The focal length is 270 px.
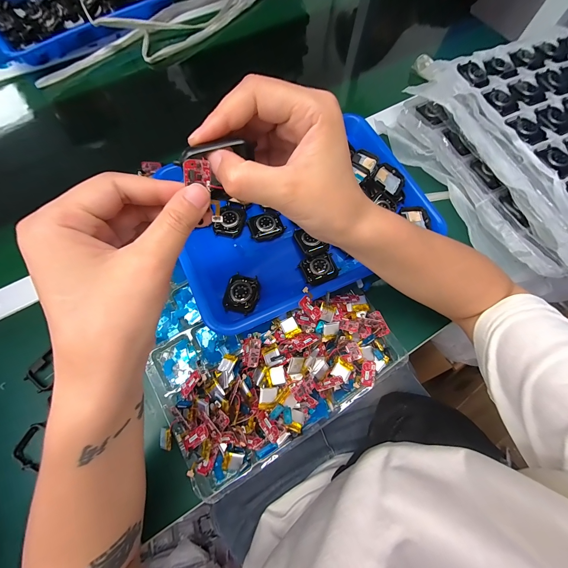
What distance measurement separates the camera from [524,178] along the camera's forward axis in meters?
0.320

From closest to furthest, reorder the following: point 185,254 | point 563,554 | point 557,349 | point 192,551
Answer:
point 563,554 < point 557,349 < point 185,254 < point 192,551

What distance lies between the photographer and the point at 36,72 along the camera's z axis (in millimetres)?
481

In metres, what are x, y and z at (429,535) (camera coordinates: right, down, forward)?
(0.108, 0.186, 0.196)

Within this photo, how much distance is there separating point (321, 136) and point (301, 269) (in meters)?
0.185

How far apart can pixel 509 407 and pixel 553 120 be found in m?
0.349

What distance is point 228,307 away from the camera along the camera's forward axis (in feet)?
0.975

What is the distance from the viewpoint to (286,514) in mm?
376

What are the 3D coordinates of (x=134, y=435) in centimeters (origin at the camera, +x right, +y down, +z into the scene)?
(-10.1, 10.3, 18.0)

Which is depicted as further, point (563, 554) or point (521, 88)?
point (521, 88)

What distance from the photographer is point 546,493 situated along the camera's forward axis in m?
0.175

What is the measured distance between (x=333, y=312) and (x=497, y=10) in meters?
1.105

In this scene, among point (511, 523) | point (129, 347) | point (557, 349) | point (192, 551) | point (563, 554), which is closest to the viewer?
point (129, 347)

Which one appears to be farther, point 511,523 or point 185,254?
point 185,254

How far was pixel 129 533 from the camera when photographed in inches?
7.82

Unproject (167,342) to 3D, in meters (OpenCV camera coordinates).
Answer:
(-0.135, 0.067, 0.307)

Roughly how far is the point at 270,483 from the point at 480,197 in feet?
1.682

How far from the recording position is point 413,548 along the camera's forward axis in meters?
0.198

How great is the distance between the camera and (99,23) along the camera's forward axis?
0.460m

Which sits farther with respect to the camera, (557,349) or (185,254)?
(185,254)

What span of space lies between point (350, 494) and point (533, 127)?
0.473 meters

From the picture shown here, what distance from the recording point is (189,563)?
0.610 metres

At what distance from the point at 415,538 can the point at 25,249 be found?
0.310 m
